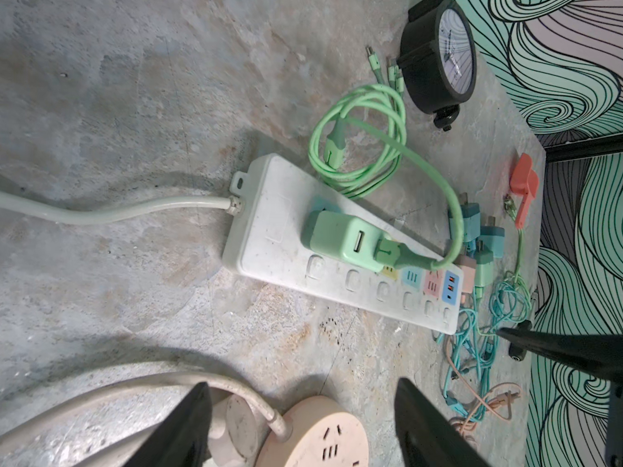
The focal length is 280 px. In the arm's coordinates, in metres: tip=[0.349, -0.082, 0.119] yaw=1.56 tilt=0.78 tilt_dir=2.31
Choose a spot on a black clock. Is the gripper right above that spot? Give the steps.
Black clock: at (450, 51)
Where the gripper would land: (201, 321)
Error right in the picture ≈ 0.271 m
Error up in the picture ≈ 0.258 m
Picture right, in the arm's axes = (cos(yaw), sin(yaw)) = (cos(1.56), sin(1.56)) = (0.011, 1.000)
Picture up, in the arm's axes = (-sin(yaw), cos(yaw)) = (-1.000, 0.011)
Move = error right × picture right + error up × picture up = 0.271 × (0.011, 1.000) + 0.258 × (-1.000, 0.011) = (-0.255, 0.274) m
New position = tip + move = (0.349, -0.082) + (-0.255, 0.274) = (0.094, 0.192) m
Distance to move = √((-0.255)² + 0.274²) = 0.374 m
Lined up (within 0.02 m)? 0.374 ≥ 0.02, so no
